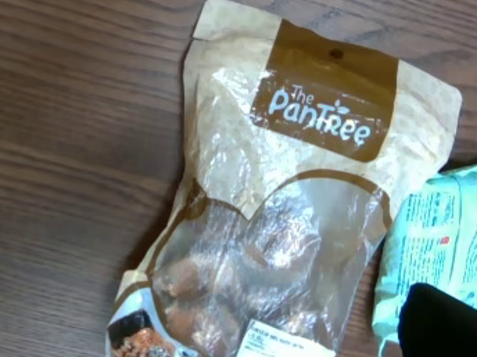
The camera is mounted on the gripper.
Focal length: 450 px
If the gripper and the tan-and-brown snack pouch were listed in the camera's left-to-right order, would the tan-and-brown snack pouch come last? yes
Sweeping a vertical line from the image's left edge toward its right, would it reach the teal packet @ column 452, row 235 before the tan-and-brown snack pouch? no
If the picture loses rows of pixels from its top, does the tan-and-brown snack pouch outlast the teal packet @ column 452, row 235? no
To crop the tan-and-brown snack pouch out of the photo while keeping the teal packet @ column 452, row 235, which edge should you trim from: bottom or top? top
